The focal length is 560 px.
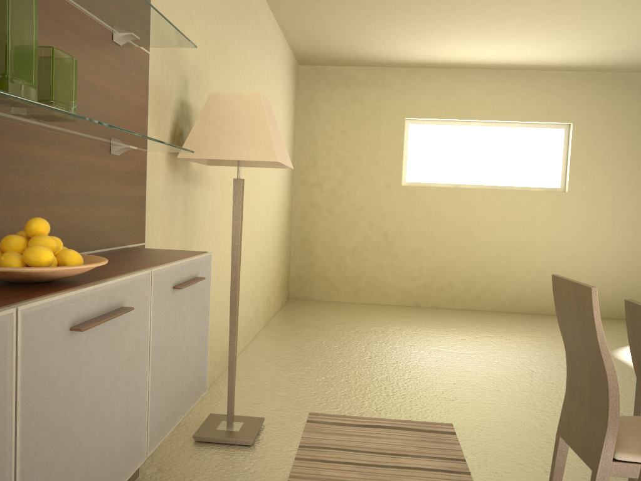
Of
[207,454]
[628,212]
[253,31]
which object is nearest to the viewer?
[207,454]

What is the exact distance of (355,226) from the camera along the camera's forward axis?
7.10m

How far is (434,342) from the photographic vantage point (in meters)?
5.23

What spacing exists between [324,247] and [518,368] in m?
3.22

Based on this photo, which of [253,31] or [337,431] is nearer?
[337,431]

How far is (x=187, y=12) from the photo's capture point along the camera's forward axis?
2912 mm

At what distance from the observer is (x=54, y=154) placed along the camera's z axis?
1694mm

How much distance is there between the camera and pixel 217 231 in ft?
12.1

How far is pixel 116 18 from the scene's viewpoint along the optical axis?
1859 mm

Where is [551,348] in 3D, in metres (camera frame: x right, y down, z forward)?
(2.16, 1.01, 5.19)

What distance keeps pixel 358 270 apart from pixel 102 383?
587 cm

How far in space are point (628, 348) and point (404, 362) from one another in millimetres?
2434

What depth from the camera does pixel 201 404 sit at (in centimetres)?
339

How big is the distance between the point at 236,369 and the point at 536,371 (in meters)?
2.36

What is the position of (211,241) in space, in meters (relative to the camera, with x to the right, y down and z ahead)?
(-0.70, 0.01, 3.56)

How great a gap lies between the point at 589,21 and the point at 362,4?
2061 mm

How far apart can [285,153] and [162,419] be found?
1615mm

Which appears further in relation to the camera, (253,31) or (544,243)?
(544,243)

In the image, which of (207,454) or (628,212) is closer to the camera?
(207,454)

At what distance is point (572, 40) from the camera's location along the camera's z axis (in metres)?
5.55

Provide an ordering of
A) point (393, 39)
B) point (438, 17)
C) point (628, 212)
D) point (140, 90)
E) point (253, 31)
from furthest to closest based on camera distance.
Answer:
point (628, 212), point (393, 39), point (438, 17), point (253, 31), point (140, 90)

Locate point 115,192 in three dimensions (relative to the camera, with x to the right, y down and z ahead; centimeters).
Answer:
(-78, -18, 211)

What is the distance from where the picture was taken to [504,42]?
5.74 meters
